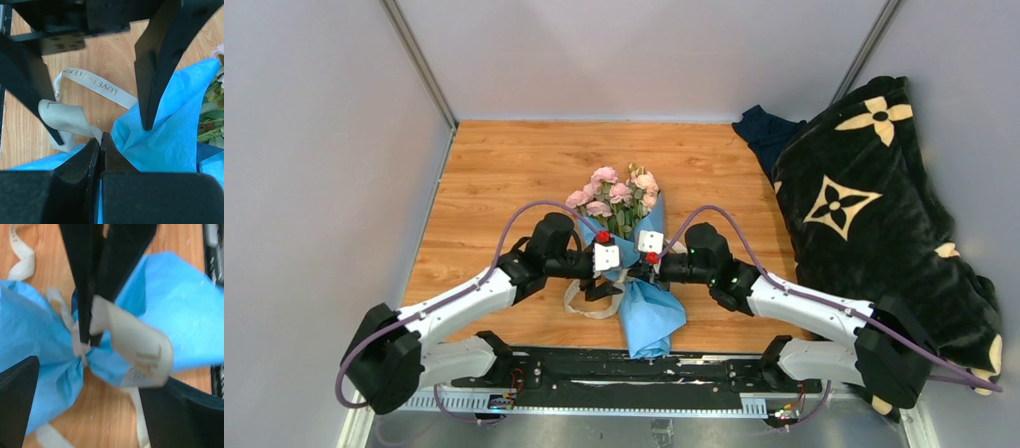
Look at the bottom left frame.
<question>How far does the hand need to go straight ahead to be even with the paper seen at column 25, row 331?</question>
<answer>around 28 millimetres</answer>
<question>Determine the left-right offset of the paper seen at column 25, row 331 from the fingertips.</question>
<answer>51 millimetres left</answer>
